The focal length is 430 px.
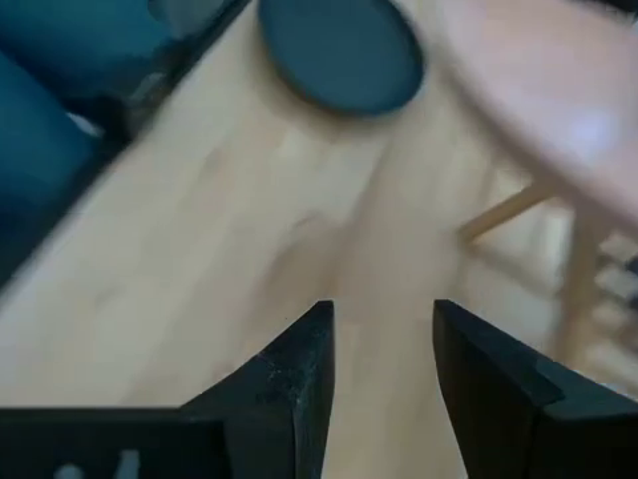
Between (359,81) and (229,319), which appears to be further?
(359,81)

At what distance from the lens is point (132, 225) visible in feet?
1.124

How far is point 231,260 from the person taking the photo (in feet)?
1.185

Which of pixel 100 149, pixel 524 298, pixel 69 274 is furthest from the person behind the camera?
pixel 524 298

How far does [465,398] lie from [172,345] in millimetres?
281

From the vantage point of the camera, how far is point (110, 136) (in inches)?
14.03

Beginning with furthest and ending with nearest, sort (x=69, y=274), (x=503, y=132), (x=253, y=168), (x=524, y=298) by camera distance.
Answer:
1. (x=524, y=298)
2. (x=253, y=168)
3. (x=69, y=274)
4. (x=503, y=132)

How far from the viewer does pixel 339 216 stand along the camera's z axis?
41.2 centimetres

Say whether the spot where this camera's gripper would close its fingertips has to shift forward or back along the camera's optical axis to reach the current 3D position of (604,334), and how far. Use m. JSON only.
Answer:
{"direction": "forward", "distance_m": 0.136}

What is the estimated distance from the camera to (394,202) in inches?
17.34

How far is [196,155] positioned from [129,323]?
0.152m

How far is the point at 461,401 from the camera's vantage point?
0.276 feet

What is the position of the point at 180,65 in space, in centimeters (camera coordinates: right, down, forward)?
(-12.8, -16.0, 40.6)

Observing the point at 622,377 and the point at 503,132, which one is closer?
the point at 503,132

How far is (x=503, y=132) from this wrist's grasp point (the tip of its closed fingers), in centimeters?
8.3

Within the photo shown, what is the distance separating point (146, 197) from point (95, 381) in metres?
0.142

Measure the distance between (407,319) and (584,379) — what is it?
1.130 feet

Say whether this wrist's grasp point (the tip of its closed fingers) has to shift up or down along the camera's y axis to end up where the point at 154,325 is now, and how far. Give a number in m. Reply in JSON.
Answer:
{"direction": "down", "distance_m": 0.044}

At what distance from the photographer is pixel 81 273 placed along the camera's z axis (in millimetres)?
319

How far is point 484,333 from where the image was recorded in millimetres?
83

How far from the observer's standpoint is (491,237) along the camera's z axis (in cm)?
47.2

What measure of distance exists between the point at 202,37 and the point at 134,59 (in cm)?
11.0

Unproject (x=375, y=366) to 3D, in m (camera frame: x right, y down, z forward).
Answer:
(0.050, 0.111, 0.373)

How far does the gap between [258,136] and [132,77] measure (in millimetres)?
119

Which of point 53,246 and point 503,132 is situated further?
point 53,246

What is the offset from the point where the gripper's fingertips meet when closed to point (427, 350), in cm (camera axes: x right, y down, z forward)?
(8.4, 8.5, 28.8)

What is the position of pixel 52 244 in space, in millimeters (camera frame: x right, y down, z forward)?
(-190, 3, 319)
